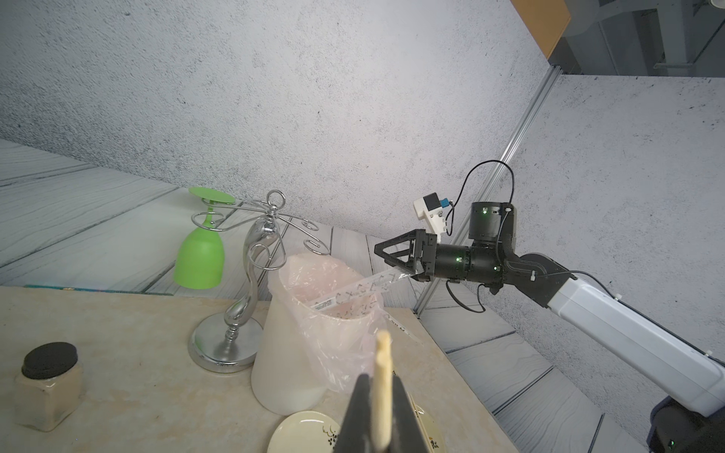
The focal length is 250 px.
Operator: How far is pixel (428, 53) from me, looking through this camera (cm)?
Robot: 61.0 cm
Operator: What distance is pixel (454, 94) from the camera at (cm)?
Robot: 69.1 cm
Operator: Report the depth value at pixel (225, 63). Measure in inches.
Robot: 18.3 in
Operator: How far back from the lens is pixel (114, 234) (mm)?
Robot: 497 mm
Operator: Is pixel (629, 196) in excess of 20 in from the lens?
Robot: Yes
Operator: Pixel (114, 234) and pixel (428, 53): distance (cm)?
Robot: 77.1 cm
